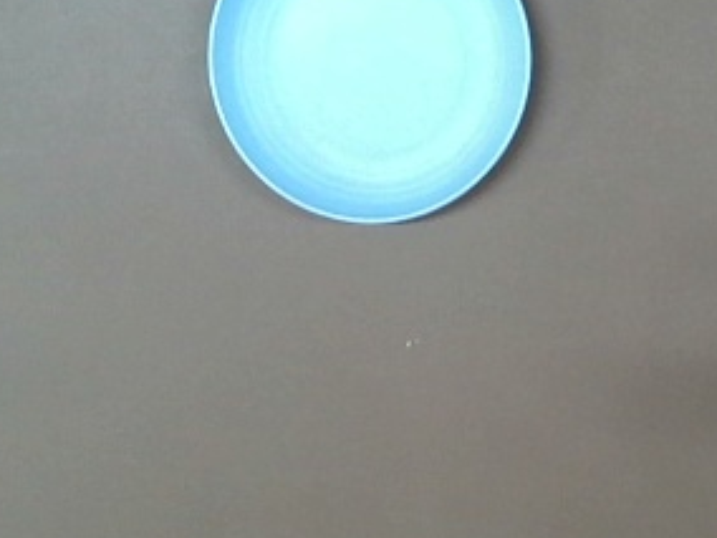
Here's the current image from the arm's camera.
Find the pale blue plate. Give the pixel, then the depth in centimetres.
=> (369, 54), 62 centimeters
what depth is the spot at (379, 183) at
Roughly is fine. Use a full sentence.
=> In this image, the depth of the spot at (379, 183) is roughly 62 centimeters.
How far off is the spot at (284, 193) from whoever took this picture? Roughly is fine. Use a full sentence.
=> The spot at (284, 193) lies at roughly 62 centimeters from the camera.
